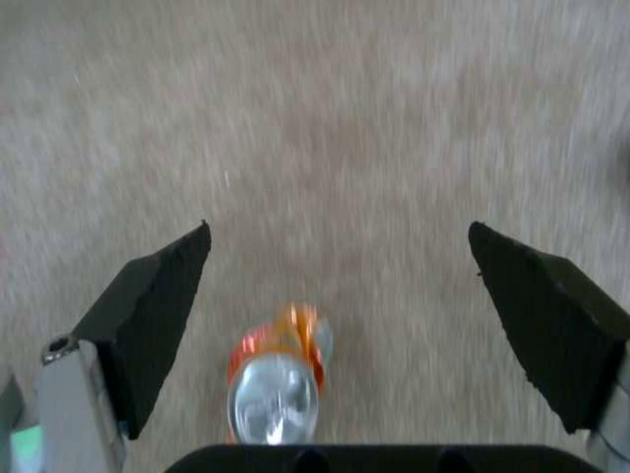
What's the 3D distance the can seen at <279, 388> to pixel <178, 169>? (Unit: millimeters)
That's roughly 213 millimeters.
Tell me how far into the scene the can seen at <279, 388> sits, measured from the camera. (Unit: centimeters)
Looks like 17.8 centimeters.
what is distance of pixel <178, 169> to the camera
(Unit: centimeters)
About 31.5 centimeters from the camera.
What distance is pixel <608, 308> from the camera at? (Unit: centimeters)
That's 7.5 centimeters.
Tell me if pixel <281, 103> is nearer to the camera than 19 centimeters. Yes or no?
no
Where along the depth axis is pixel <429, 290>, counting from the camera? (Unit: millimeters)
It's 230 millimeters away.
